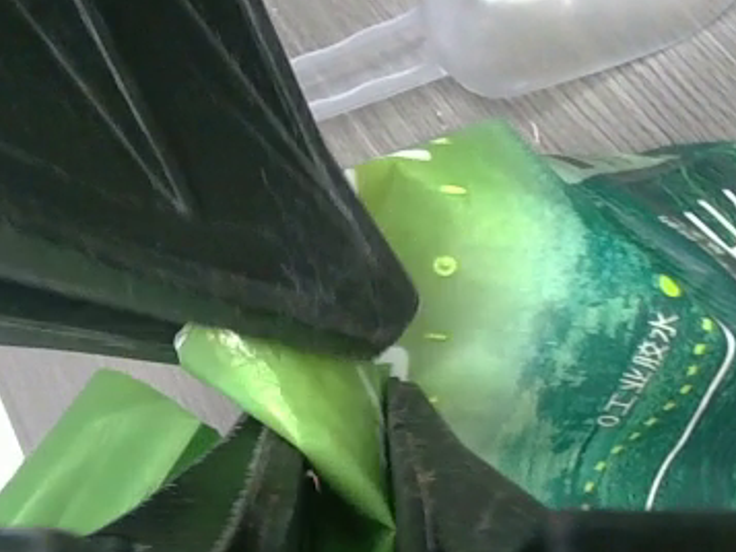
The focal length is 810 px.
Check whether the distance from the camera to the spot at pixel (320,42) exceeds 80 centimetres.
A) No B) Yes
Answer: A)
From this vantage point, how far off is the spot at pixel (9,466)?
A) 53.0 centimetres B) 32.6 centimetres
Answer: A)
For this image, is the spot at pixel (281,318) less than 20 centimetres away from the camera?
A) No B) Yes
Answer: B)
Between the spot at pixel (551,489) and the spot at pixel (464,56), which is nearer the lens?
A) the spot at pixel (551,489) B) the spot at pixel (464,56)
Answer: A)
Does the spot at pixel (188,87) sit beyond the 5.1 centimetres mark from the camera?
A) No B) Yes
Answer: B)
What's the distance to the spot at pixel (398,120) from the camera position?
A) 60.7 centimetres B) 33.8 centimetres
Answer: B)
